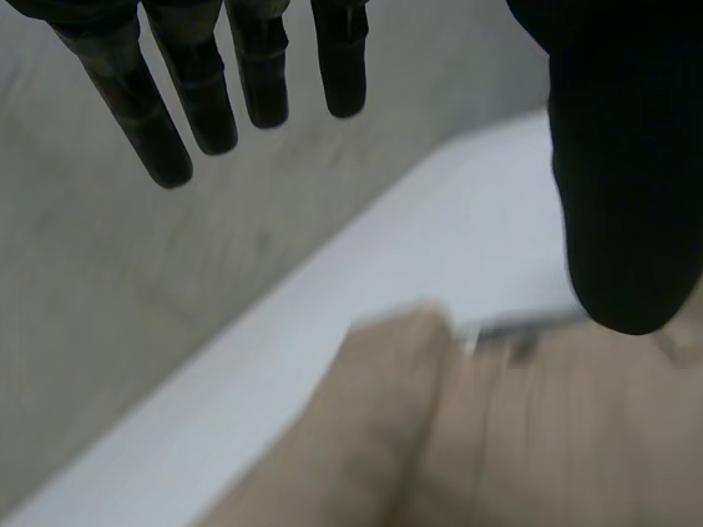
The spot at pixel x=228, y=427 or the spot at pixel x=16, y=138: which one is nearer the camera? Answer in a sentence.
Comparing the spot at pixel x=228, y=427 and the spot at pixel x=16, y=138, the smaller distance from the camera belongs to the spot at pixel x=228, y=427.
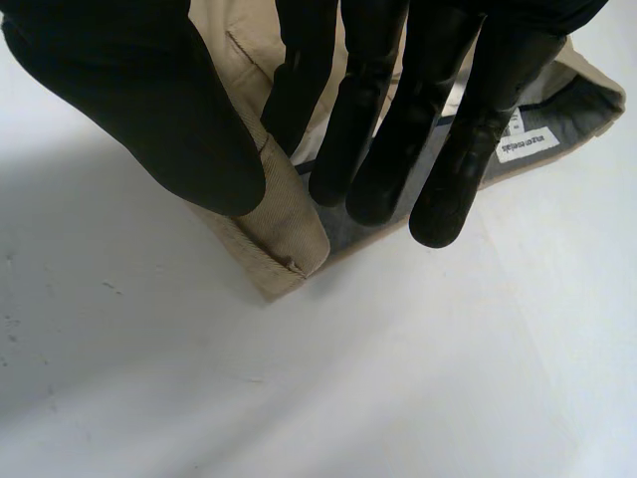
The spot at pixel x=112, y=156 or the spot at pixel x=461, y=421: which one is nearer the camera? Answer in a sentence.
Comparing the spot at pixel x=112, y=156 and the spot at pixel x=461, y=421, the smaller distance from the camera belongs to the spot at pixel x=112, y=156.
